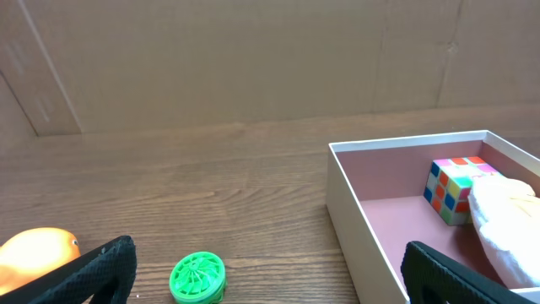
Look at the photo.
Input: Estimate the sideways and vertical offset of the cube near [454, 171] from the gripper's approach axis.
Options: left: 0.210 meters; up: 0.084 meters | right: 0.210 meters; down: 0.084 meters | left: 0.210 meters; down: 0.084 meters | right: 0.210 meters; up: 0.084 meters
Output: right: 0.210 meters; down: 0.084 meters
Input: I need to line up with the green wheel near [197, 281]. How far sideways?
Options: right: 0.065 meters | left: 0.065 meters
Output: left: 0.065 meters
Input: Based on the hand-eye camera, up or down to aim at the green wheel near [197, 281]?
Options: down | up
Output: down
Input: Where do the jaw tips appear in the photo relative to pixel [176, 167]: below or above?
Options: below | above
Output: below
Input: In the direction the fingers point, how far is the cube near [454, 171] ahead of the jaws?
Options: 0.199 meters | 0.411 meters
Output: 0.199 meters
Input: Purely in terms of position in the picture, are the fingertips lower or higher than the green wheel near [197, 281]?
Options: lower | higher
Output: higher
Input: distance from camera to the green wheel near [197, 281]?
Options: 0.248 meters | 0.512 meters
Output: 0.248 meters
